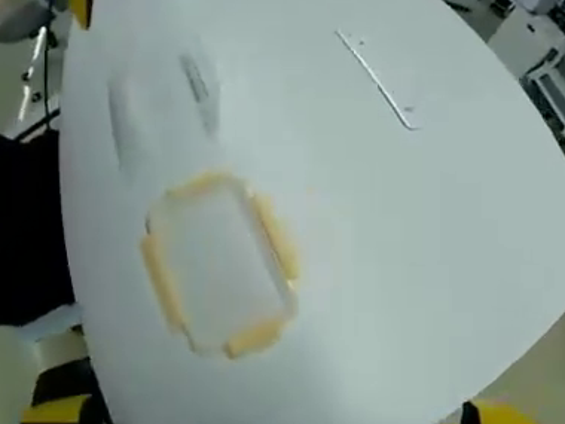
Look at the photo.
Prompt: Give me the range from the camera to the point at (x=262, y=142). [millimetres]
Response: Close to 448 mm.

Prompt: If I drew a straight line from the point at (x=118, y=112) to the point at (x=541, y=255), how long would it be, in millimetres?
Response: About 817 mm apart.

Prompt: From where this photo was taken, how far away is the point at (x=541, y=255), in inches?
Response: Estimated at 18.5 in.

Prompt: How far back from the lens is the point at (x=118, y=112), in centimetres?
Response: Approximately 44.0 cm.

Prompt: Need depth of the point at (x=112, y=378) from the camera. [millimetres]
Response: 293 mm from the camera.

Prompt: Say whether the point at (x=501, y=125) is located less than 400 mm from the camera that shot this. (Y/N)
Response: N

